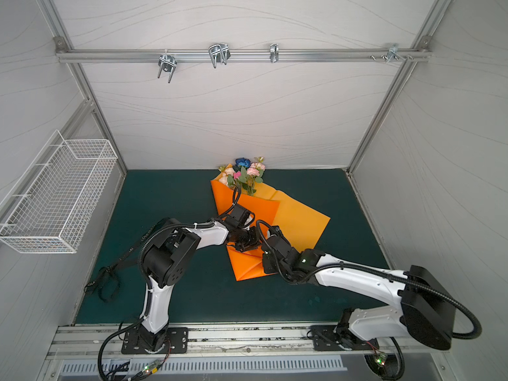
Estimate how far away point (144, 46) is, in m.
0.825
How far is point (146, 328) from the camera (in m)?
0.636
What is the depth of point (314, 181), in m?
1.223
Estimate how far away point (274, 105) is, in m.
0.989
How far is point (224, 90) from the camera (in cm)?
94.1
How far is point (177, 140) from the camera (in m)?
1.114
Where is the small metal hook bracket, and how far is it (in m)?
(274, 56), 0.798 m
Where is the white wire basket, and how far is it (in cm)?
(50, 208), 69.6 cm
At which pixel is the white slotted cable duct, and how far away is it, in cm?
(185, 364), 71.3 cm
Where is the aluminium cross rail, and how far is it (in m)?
(70, 55), 0.802 m
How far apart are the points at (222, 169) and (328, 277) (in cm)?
76.1
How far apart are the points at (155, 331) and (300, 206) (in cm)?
76.2
